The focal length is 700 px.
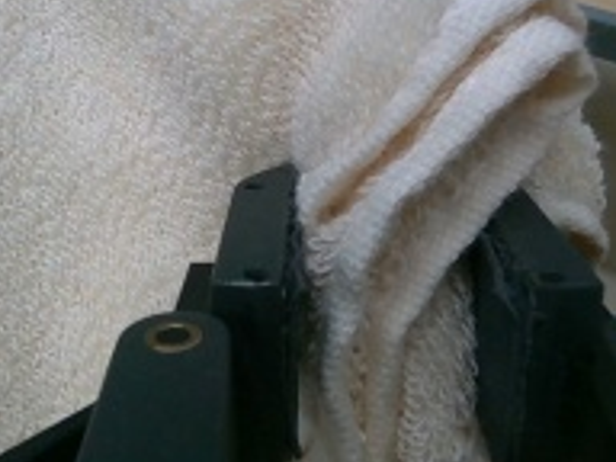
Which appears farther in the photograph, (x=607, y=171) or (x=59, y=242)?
(x=607, y=171)

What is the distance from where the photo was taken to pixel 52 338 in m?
0.103

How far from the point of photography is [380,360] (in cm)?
8.4

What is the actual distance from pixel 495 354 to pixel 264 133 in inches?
1.55

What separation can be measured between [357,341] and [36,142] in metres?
0.058

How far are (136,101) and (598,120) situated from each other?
12.9 cm

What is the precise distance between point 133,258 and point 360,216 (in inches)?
1.45

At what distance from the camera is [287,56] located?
0.087 meters

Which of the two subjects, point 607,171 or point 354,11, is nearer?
point 354,11

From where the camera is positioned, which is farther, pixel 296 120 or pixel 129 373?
pixel 296 120

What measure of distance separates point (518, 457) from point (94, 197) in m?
0.066

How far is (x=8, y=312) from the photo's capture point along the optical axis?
0.340 feet

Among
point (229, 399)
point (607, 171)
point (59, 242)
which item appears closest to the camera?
point (229, 399)

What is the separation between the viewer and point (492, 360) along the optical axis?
0.274 ft

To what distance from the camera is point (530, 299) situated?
0.074 m

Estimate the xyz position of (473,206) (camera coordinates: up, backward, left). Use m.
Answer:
(0.003, -0.082, -0.020)

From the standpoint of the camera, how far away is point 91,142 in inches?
3.99

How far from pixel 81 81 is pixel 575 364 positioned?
7.7 centimetres

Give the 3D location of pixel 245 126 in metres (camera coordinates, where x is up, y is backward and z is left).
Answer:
(0.014, -0.091, 0.008)

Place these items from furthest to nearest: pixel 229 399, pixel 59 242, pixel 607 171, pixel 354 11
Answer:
pixel 607 171 > pixel 59 242 > pixel 354 11 > pixel 229 399

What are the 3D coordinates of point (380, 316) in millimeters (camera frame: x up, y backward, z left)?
(-10, -82, -8)

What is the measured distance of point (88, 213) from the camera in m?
0.102

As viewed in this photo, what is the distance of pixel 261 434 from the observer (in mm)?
78
